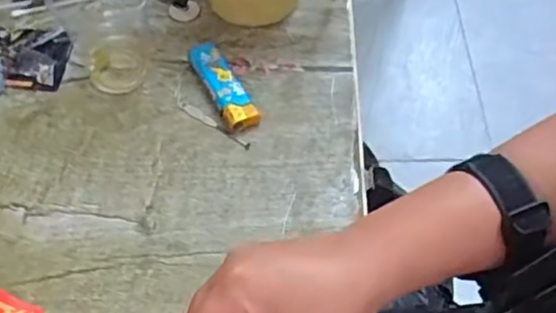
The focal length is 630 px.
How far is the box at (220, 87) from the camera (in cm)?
45.3
